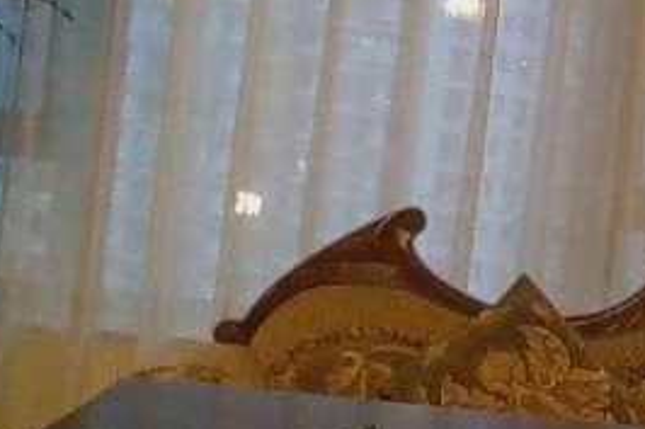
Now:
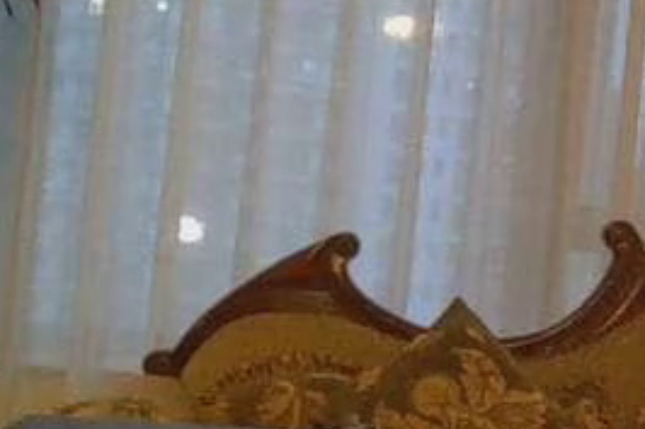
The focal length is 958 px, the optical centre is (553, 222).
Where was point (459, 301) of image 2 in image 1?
[525, 278]
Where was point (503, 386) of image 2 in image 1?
[568, 364]
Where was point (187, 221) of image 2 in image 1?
[255, 195]
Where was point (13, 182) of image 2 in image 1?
[88, 153]
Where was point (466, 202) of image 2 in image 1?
[529, 180]
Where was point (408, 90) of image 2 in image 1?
[473, 68]
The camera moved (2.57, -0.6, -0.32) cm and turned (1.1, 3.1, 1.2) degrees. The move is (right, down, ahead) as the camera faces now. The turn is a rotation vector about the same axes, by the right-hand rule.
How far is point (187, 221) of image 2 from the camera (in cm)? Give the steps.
Same point in image 1: (255, 195)
Lens distortion: small
Corrected for the turn = (255, 195) rotated by (-1.1, -3.1, -1.2) degrees = (197, 220)
Disparity in x = 197 − 187 = 10 px
Pixels from centre = 197 − 553 = -356 px
Depth = (focal length × move right − pixels from centre × move ahead) ÷ disparity = (958 × 2.57 − (-356) × (-0.32)) ÷ 10 = (2462.06 − 113.92) ÷ 10 = 2348.14 ÷ 10 = 234.8 cm
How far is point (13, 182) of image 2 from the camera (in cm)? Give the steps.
Same point in image 1: (88, 153)
Lens distortion: too large to triangulate
Estimated depth ≈ 227.0 cm
